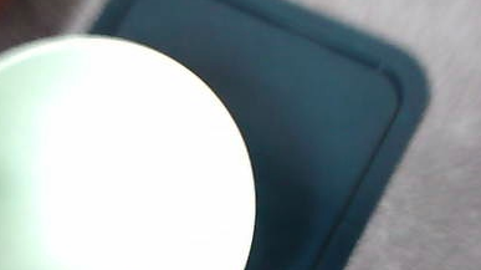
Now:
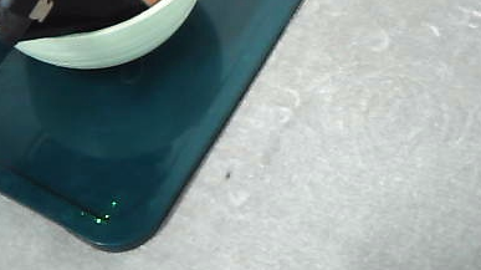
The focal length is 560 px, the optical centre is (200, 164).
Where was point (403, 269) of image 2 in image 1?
out of view
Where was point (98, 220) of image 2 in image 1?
out of view
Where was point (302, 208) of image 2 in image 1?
out of view
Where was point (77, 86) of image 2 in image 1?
out of view
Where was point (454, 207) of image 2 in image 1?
out of view
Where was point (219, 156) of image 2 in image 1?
out of view
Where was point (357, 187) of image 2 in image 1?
out of view
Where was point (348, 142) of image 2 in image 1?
out of view
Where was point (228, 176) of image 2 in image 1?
out of view
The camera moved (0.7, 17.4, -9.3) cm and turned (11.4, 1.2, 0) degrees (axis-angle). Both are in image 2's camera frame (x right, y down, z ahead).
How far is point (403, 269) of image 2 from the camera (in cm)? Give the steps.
Same point in image 1: out of view, so can't triangulate
Depth ≈ 25.6 cm
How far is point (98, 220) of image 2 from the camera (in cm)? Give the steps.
Same point in image 1: out of view, so can't triangulate
Depth ≈ 27.2 cm
